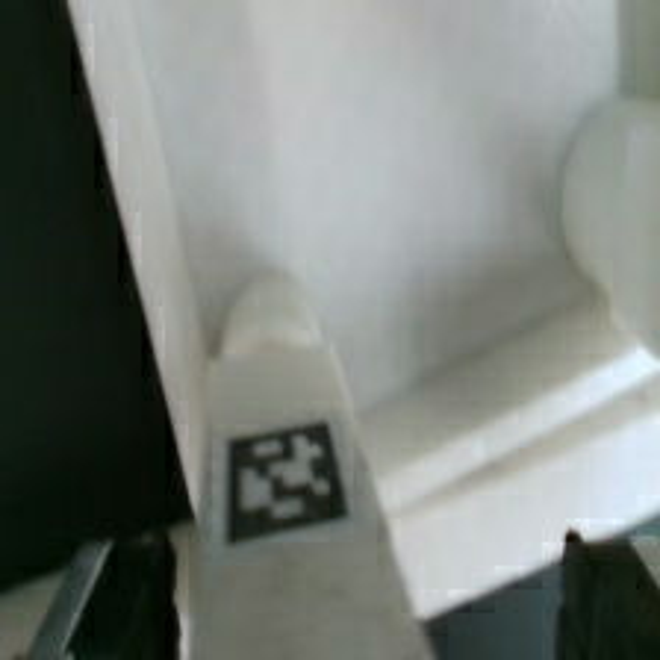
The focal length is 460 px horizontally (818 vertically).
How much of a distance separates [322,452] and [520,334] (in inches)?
4.07

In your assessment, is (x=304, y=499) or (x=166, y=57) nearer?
(x=304, y=499)

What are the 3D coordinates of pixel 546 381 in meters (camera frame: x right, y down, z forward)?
(0.066, 0.010, 0.146)

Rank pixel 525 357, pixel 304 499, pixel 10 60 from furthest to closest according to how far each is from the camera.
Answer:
1. pixel 525 357
2. pixel 10 60
3. pixel 304 499

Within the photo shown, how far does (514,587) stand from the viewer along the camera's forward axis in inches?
7.28

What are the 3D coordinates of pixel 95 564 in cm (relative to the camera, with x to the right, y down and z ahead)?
(-3.8, 2.1, 7.4)

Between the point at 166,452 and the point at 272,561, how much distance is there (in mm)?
95

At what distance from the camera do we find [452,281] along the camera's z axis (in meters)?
0.158

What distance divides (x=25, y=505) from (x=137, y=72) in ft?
0.297

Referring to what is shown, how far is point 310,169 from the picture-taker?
145 mm

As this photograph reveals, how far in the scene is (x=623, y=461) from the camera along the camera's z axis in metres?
0.147

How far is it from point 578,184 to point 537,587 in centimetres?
9.1

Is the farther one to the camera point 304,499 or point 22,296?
point 22,296

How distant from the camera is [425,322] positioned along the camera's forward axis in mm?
159

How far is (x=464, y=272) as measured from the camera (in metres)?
0.158

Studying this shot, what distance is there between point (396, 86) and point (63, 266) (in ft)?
0.348

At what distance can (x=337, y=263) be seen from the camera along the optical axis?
152 millimetres

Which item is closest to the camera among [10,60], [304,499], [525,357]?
[304,499]

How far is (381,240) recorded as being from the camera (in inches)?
6.00

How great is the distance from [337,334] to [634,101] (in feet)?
0.347

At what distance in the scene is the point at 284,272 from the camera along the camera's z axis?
0.150m

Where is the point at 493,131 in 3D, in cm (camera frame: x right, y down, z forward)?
(5.1, -3.5, 15.1)
